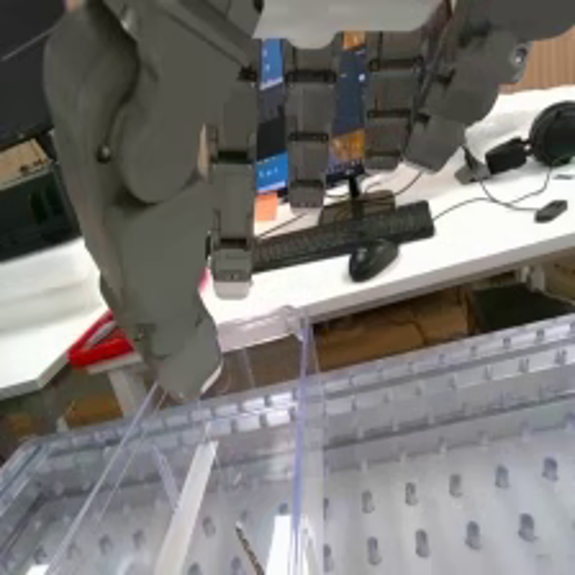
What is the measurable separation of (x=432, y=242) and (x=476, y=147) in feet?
1.322

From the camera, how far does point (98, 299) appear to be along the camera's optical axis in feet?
2.987

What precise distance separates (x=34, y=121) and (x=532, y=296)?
1.388 metres

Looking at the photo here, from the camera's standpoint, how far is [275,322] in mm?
259

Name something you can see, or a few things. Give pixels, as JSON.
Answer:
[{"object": "clear container", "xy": [306, 411]}]

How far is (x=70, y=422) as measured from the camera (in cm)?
65.4

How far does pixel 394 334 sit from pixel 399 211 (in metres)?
0.939

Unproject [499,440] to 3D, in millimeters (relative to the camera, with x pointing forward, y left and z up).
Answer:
(229, -136, -76)

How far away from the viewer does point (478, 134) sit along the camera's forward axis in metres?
0.889

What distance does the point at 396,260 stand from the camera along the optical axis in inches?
24.60

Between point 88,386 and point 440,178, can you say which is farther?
point 440,178

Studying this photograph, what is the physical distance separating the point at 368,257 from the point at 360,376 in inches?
12.71

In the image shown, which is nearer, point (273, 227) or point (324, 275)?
point (324, 275)

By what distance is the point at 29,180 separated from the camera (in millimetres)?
874

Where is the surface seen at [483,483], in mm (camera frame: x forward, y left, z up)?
(212, -117, -91)

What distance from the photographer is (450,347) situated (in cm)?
28.8

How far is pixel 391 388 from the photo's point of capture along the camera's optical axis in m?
0.272
